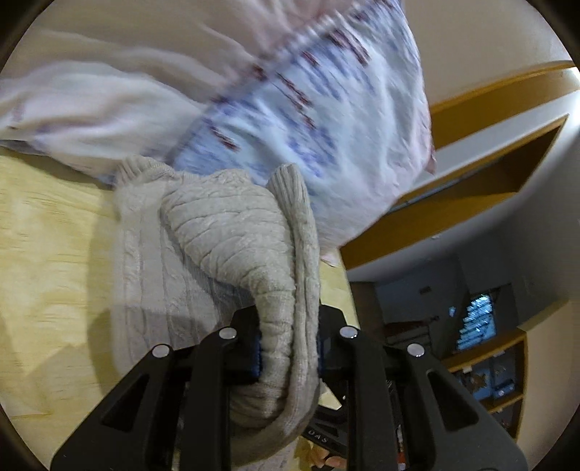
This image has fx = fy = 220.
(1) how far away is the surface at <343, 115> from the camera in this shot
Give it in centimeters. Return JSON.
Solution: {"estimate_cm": 21.3}
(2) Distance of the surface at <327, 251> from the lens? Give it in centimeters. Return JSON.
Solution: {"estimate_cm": 44.4}
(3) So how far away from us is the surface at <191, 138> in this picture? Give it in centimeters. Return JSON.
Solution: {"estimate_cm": 19.7}
